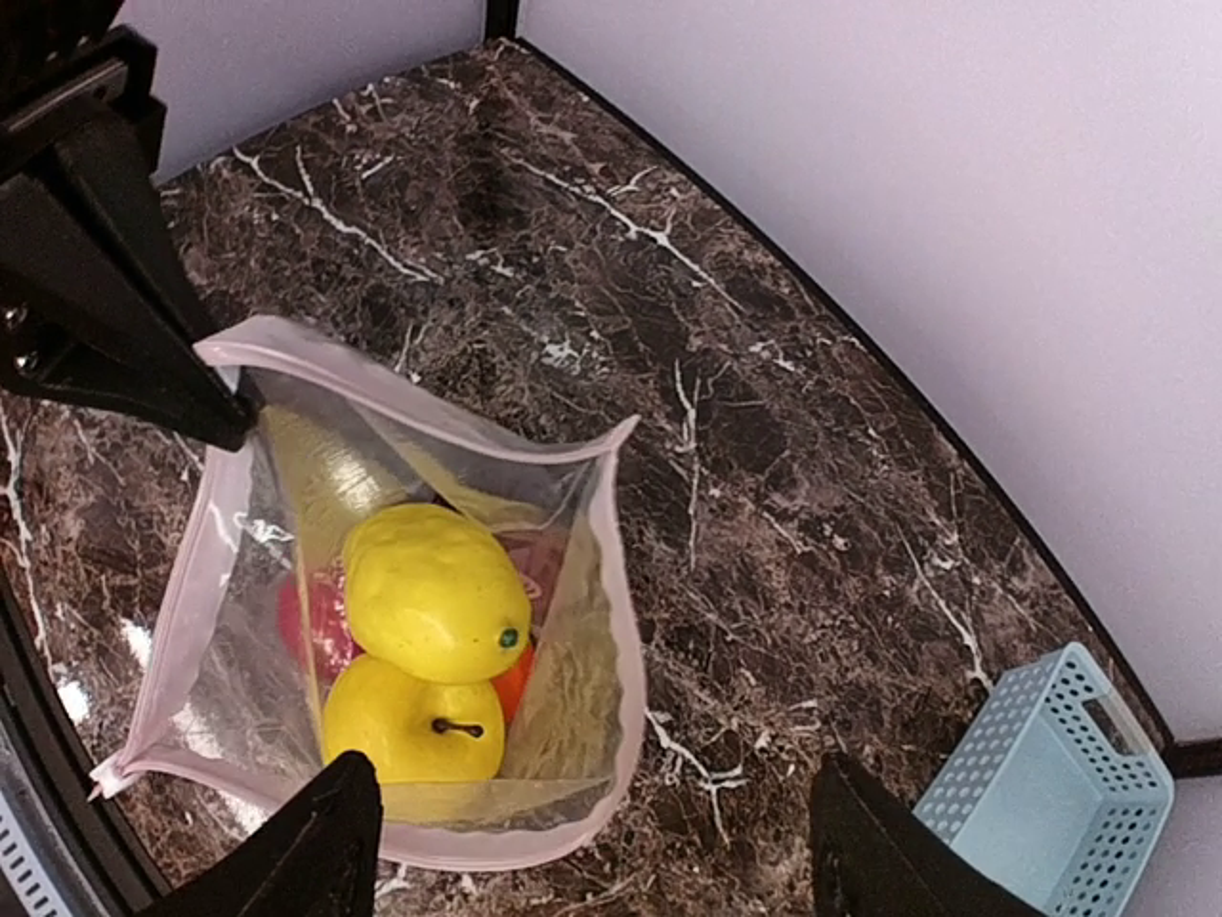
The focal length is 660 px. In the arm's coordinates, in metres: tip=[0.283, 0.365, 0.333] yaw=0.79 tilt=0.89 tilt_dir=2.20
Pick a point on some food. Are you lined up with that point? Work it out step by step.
Food: at (422, 730)
Going straight down, the gripper lands at: (518, 759)
Error right in the picture ≈ -0.037 m
Error up in the picture ≈ 0.010 m
Picture right, in the arm's axes = (cos(yaw), sin(yaw)) = (cos(0.79), sin(0.79)) = (0.704, 0.710)
Picture up, in the arm's axes = (-sin(yaw), cos(yaw)) = (-0.710, 0.704)
Move = error right · picture right + error up · picture up = -0.037 · (0.704, 0.710) + 0.010 · (-0.710, 0.704) = (-0.033, -0.019) m
New position = tip + move = (0.283, 0.365) + (-0.033, -0.019) = (0.250, 0.346) m
Distance to move = √((-0.033)² + (-0.019)²) = 0.038 m
Lined up (within 0.02 m)? 0.038 ≥ 0.02, so no
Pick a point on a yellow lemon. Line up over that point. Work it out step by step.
Yellow lemon: at (434, 597)
Going straight down, the gripper lands at: (518, 759)
Error right in the picture ≈ -0.032 m
Error up in the picture ≈ 0.052 m
Picture right, in the arm's axes = (cos(yaw), sin(yaw)) = (cos(0.79), sin(0.79)) = (0.704, 0.710)
Picture up, in the arm's axes = (-sin(yaw), cos(yaw)) = (-0.710, 0.704)
Move = error right · picture right + error up · picture up = -0.032 · (0.704, 0.710) + 0.052 · (-0.710, 0.704) = (-0.059, 0.014) m
New position = tip + move = (0.283, 0.365) + (-0.059, 0.014) = (0.224, 0.379) m
Distance to move = √((-0.059)² + 0.014²) = 0.061 m
Already lined up (within 0.02 m)? 0.061 ≥ 0.02, so no
